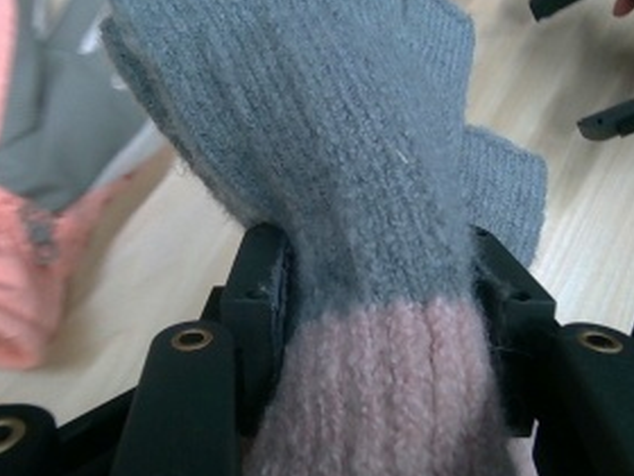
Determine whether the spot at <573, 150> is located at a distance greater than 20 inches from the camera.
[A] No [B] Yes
[A]
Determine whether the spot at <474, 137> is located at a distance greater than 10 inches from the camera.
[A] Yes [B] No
[B]
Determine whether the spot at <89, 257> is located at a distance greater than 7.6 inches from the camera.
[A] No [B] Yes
[B]
